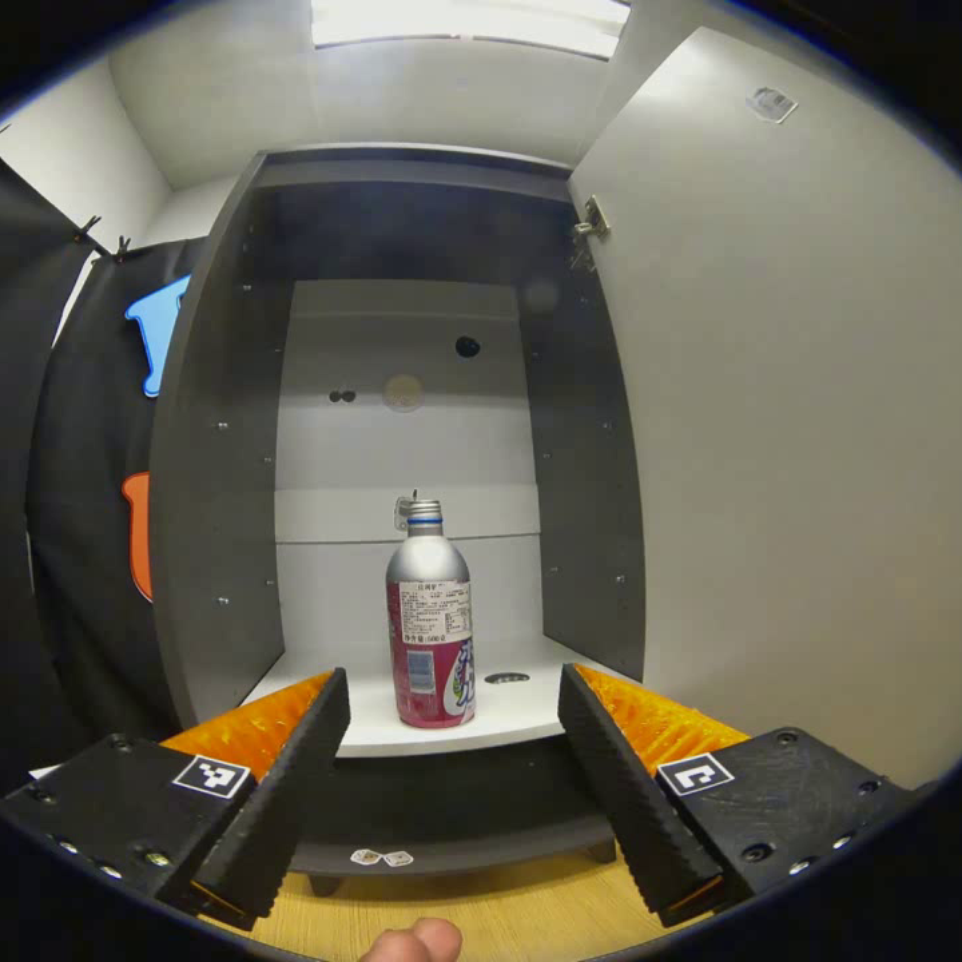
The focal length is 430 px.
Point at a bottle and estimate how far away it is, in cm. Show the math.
Location: (429, 592)
Edge pixels: (387, 612), (471, 607)
Span in the image = √((471 − 387)² + (612 − 607)²) = 84 px
Physical span ≈ 6.0 cm
Depth = focal length × physical span ÷ span in the image = 430 × 6.0 ÷ 84 = 30.7 cm
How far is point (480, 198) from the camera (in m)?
0.367
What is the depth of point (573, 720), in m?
0.126
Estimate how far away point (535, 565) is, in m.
0.560
